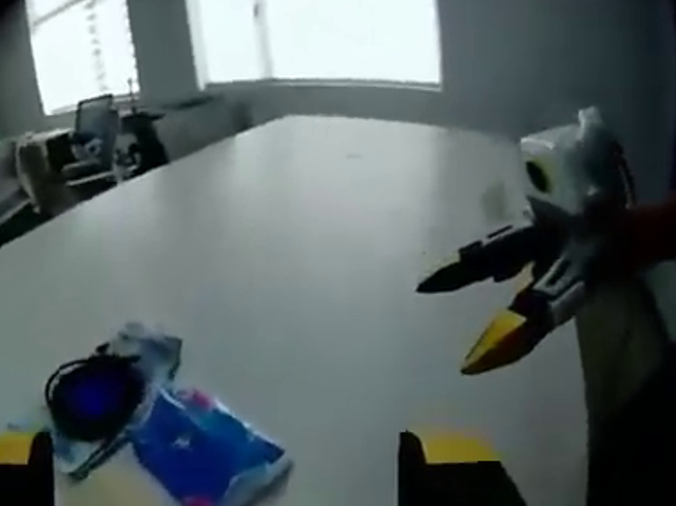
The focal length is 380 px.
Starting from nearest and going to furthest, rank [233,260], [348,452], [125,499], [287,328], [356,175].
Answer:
[125,499], [348,452], [287,328], [233,260], [356,175]

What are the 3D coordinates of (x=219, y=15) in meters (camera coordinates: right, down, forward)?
(-0.709, -1.621, 2.140)

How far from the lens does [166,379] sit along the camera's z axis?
1.288ft

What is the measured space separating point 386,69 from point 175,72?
155.6 cm

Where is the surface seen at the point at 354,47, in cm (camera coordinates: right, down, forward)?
(14.9, -116.9, 198.7)

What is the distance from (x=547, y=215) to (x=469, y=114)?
6.161 ft

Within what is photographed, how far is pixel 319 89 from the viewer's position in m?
2.162

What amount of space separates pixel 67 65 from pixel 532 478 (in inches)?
167.60

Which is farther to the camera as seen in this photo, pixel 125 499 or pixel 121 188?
pixel 121 188

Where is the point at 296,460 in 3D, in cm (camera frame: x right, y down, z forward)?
(-3.0, 19.4, 32.2)

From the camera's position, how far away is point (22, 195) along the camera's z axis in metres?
1.808

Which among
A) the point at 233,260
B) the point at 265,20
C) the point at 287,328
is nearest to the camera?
the point at 287,328

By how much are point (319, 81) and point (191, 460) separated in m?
2.220

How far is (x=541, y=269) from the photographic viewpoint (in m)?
0.283

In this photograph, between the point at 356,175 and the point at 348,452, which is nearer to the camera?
the point at 348,452

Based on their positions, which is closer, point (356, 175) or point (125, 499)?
point (125, 499)

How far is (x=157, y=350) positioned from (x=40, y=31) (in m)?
4.355

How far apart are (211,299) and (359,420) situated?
28.6cm

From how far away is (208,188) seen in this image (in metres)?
0.918

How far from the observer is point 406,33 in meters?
1.828

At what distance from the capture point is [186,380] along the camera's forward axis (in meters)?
0.400

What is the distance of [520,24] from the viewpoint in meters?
1.534

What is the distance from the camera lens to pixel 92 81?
2.767 metres
